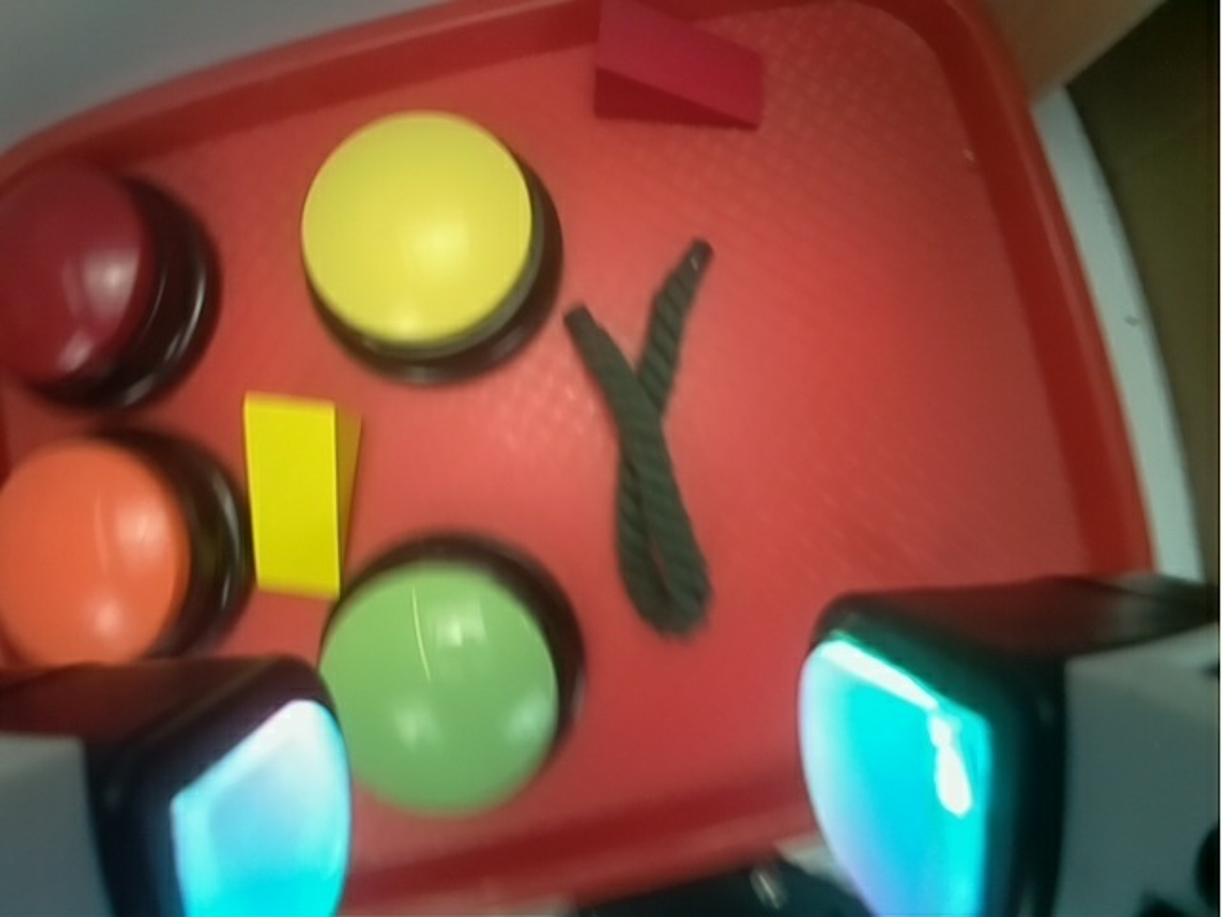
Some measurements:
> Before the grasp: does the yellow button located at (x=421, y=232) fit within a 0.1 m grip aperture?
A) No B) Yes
B)
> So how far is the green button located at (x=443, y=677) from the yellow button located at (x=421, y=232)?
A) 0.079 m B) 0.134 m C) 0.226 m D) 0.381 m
B)
